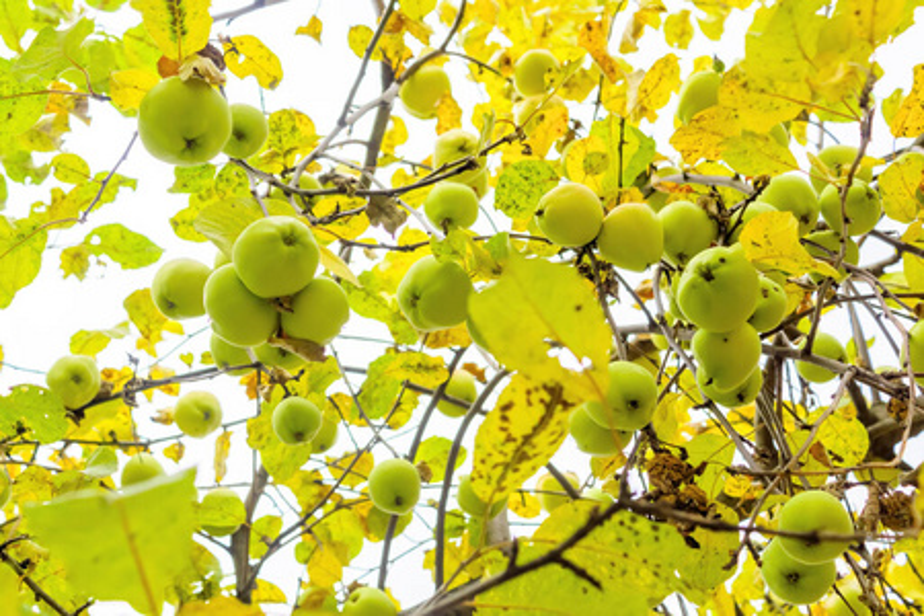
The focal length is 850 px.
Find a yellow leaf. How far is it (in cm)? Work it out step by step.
Location: (779, 245)
Opposite edges: (746, 224), (836, 276)
Apparent size = sqrt((836 - 746)^2 + (276 - 224)^2) = 104 px
Actual size: about 7.6 cm
Depth = focal length * actual size / apparent size = 850 * 7.6 / 104 = 62.1 cm
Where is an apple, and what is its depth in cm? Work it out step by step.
Location: (183, 122)
Opposite edges: (138, 116), (231, 128)
Apparent size = sqrt((231 - 138)^2 + (128 - 116)^2) = 94 px
Actual size: about 7.1 cm
Depth = focal length * actual size / apparent size = 850 * 7.1 / 94 = 64.2 cm
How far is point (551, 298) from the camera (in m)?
0.378
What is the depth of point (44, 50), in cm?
69.6
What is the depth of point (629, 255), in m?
0.633
